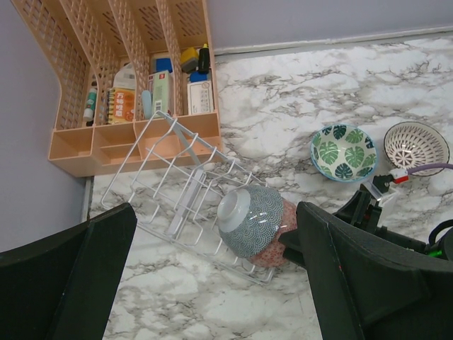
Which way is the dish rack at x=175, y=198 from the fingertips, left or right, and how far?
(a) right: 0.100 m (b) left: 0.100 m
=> b
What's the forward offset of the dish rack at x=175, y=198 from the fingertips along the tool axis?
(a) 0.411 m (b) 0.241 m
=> b
